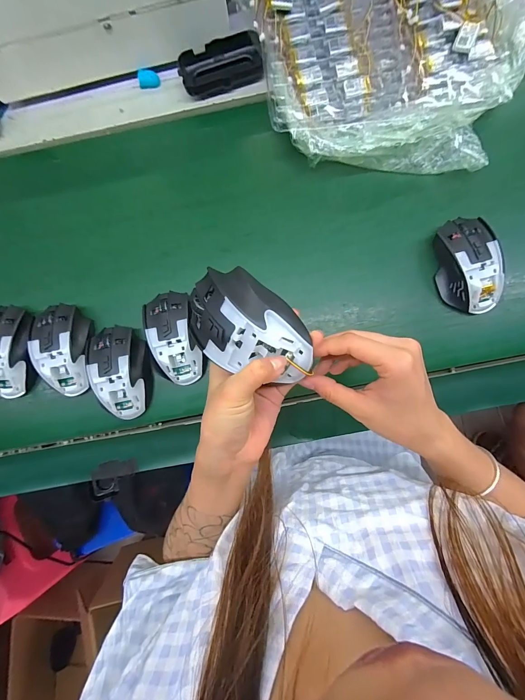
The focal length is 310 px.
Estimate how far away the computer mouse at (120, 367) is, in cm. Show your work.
Edges: (120, 326), (120, 419)
Real size ≈ 11.8 cm
Size in the image = 419 − 326 = 93 px
Depth = focal length × real size ÷ size in the image = 310 × 11.8 ÷ 93 = 39.3 cm
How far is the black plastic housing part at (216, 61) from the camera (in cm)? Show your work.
Edges: (179, 75), (261, 50)
Real size ≈ 11.0 cm
Size in the image = √((261 − 179)² + (75 − 50)²) = 86 px
Depth = focal length × real size ÷ size in the image = 310 × 11.0 ÷ 86 = 39.7 cm
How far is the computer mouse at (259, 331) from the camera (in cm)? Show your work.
Edges: (194, 287), (306, 375)
Real size ≈ 10.9 cm
Size in the image = √((306 − 194)² + (375 − 287)²) = 142 px
Depth = focal length × real size ÷ size in the image = 310 × 10.9 ÷ 142 = 23.8 cm
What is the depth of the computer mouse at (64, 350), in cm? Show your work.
Edges: (66, 304), (66, 397)
Real size ≈ 11.7 cm
Size in the image = 397 − 304 = 93 px
Depth = focal length × real size ÷ size in the image = 310 × 11.7 ÷ 93 = 39.0 cm
